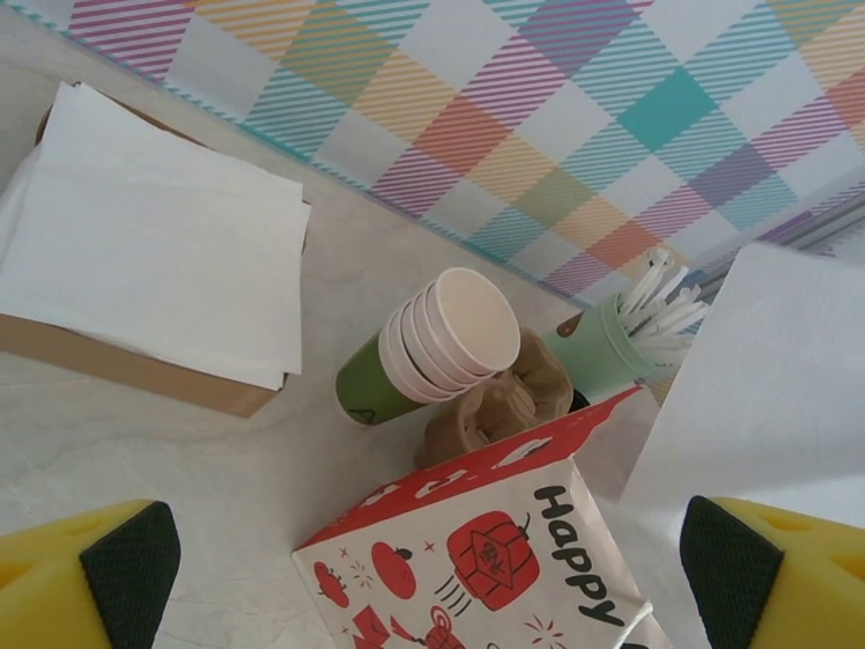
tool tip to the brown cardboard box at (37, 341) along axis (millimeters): 225
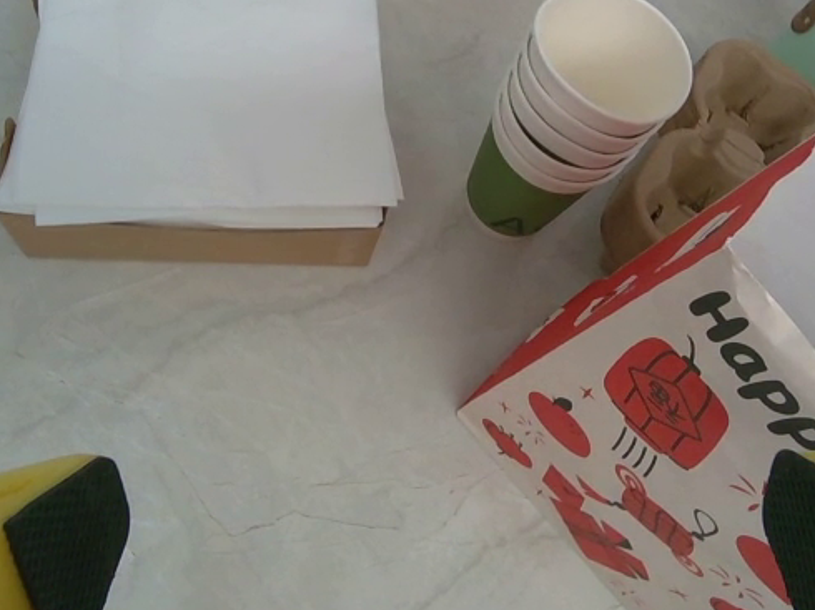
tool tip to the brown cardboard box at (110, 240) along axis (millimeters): 261
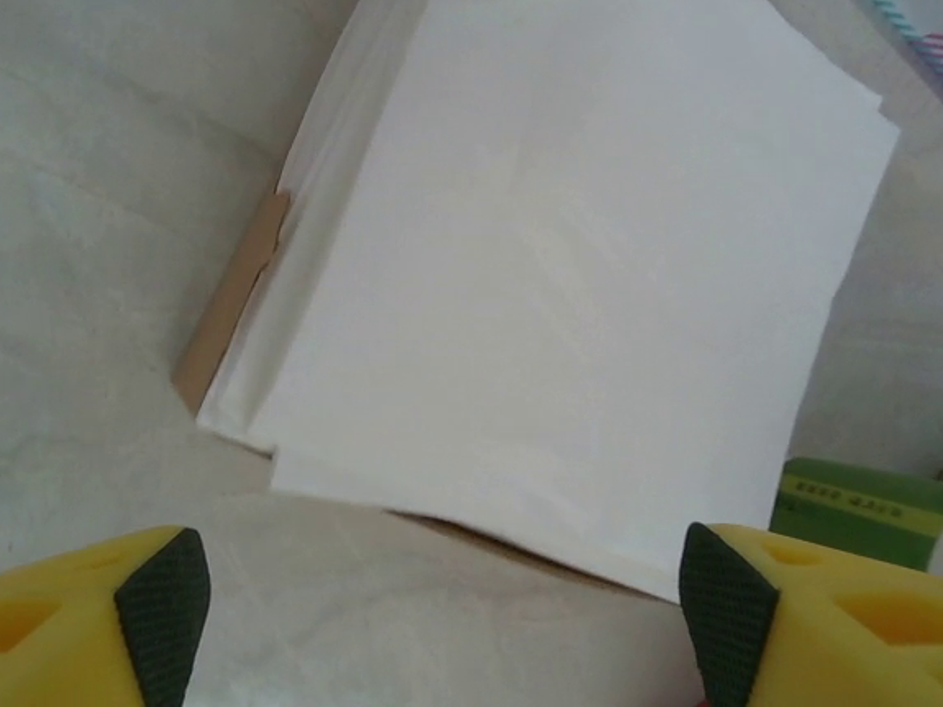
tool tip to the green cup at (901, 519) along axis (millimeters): 131
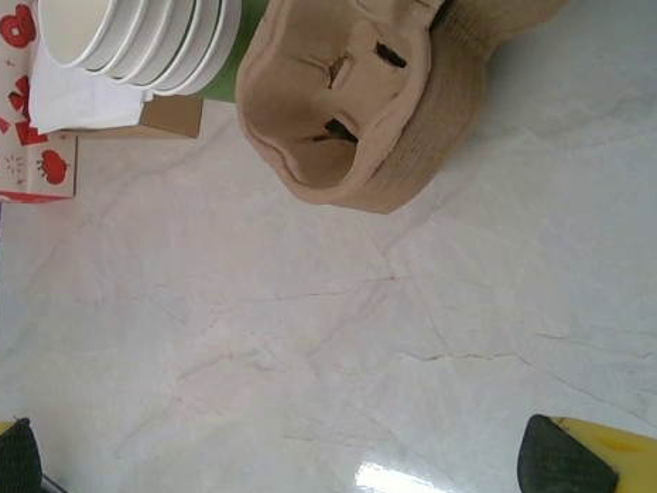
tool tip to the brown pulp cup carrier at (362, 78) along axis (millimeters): 235
